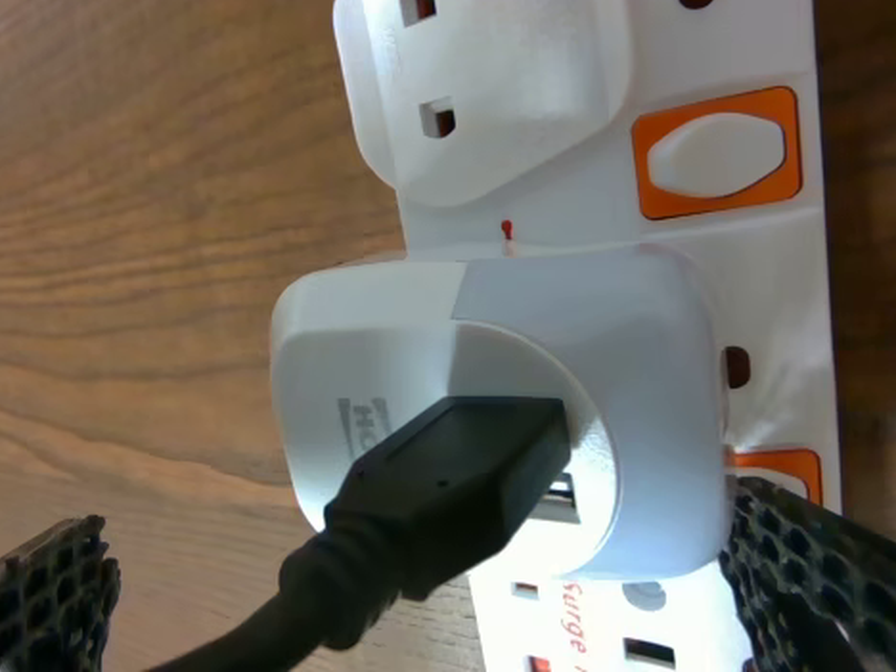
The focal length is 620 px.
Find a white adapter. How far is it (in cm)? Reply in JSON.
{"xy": [588, 113], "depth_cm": 9.0}
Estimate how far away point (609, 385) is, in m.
0.070
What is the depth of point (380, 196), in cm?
14.4
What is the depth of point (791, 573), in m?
0.071
